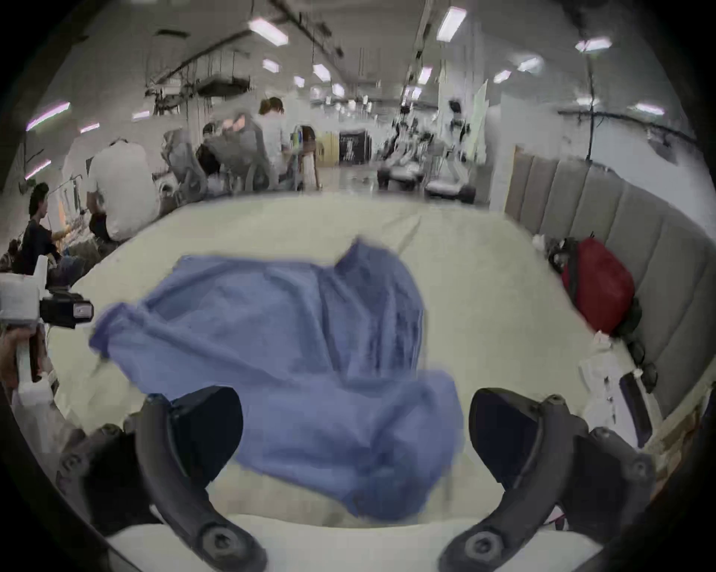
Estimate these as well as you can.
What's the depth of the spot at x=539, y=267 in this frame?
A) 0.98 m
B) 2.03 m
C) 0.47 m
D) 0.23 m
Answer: C) 0.47 m
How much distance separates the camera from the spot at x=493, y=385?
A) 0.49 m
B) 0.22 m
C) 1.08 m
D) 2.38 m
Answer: B) 0.22 m
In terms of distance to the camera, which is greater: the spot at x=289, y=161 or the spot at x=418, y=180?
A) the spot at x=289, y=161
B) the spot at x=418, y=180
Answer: B) the spot at x=418, y=180
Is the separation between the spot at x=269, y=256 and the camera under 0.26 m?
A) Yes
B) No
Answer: B) No
